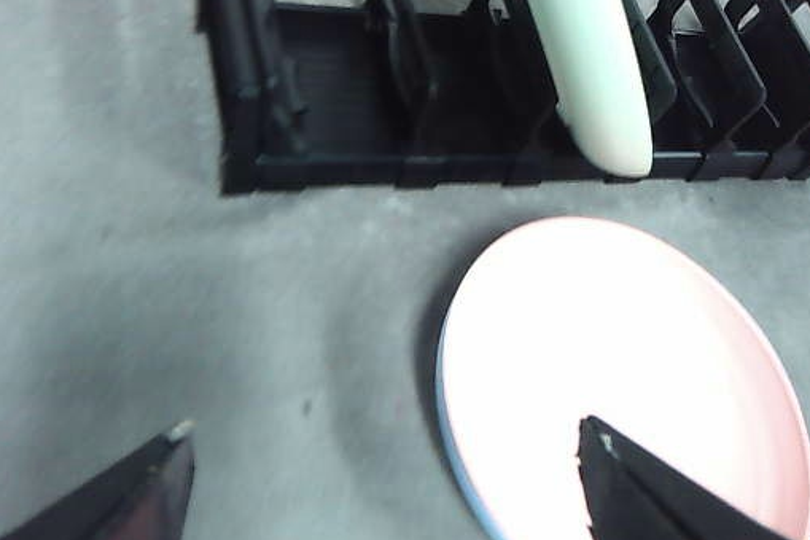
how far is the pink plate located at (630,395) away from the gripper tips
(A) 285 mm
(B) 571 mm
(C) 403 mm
A
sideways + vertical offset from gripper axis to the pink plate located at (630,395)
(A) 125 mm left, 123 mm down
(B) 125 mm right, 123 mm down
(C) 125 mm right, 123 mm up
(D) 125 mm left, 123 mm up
B
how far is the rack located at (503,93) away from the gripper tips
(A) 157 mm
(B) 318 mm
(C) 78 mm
B
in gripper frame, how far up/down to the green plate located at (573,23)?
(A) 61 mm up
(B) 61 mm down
A
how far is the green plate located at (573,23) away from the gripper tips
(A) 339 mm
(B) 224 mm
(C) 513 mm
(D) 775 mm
B
